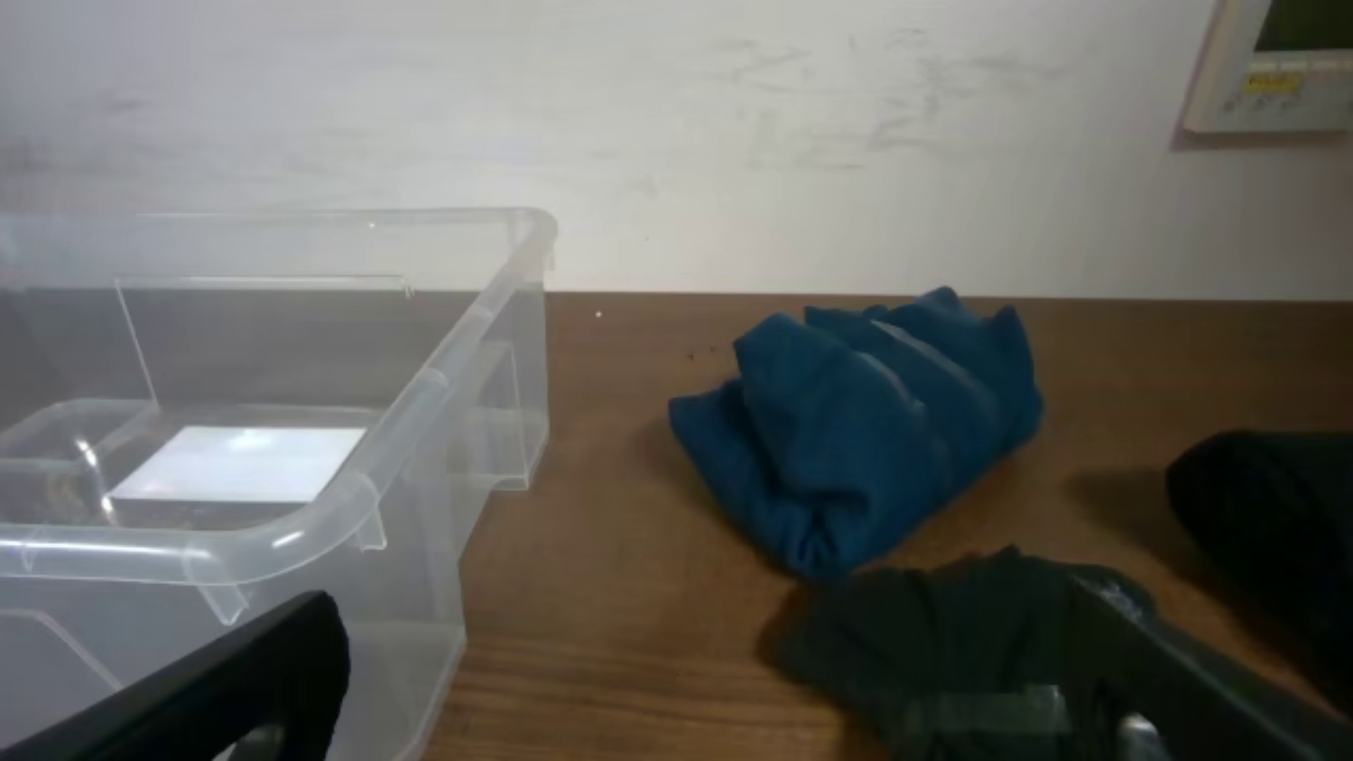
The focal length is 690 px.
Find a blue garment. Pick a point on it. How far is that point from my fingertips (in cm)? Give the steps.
Where the fingertips would meet: at (669, 629), depth ~ 9.5 cm
Blue garment: at (880, 402), depth ~ 30.7 cm
Ahead = object depth - fingertip depth = 30.7 - 9.5 = 21.2 cm
Right of the fingertips ~ 9.4 cm
Down from the fingertips ~ -2.4 cm
Straight-line distance = sqrt(ahead**2 + right**2 + down**2) = sqrt(21.2**2 + 9.4**2 + (-2.4)**2) = 23.3 cm
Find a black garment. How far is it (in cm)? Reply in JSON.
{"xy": [1261, 485], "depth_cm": 28.2}
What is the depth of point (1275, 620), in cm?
29.8
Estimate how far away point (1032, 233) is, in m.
0.57
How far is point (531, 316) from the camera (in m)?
0.37
